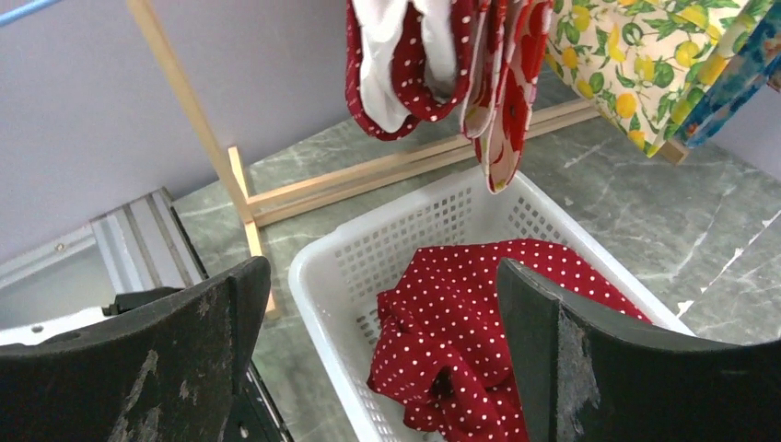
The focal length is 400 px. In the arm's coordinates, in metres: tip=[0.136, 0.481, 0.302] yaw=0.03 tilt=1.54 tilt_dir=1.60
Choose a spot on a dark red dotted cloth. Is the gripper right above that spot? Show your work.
Dark red dotted cloth: pixel (440, 363)
Going straight down, the gripper lands at: (398, 425)
Gap right in the image ≈ 0.034 m
Gap up in the image ≈ 0.022 m
Image right, in the arm's axes = (cos(yaw), sin(yaw)) = (cos(0.03), sin(0.03)) = (1.000, 0.030)
Image up, in the arm's axes = (-sin(yaw), cos(yaw)) = (-0.030, 1.000)
Move = gap right × image right + gap up × image up = 0.034 × (1.000, 0.030) + 0.022 × (-0.030, 1.000) = (0.033, 0.023) m
New position = tip + move = (0.136, 0.481) + (0.033, 0.023) = (0.169, 0.504) m
Length of the move = √(0.033² + 0.023²) = 0.040 m
Lined up (within 0.02 m)? 0.040 ≥ 0.02, so no
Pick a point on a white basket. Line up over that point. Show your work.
White basket: pixel (351, 264)
Going straight down, the gripper lands at: (398, 425)
Gap right in the image ≈ -0.046 m
Gap up in the image ≈ 0.136 m
Image right, in the arm's axes = (cos(yaw), sin(yaw)) = (cos(0.03), sin(0.03)) = (1.000, 0.030)
Image up, in the arm's axes = (-sin(yaw), cos(yaw)) = (-0.030, 1.000)
Move = gap right × image right + gap up × image up = -0.046 × (1.000, 0.030) + 0.136 × (-0.030, 1.000) = (-0.050, 0.135) m
New position = tip + move = (0.136, 0.481) + (-0.050, 0.135) = (0.086, 0.616) m
Length of the move = √((-0.050)² + 0.135²) = 0.144 m
Lined up before moving (within 0.02 m)? 0.144 ≥ 0.02, so no
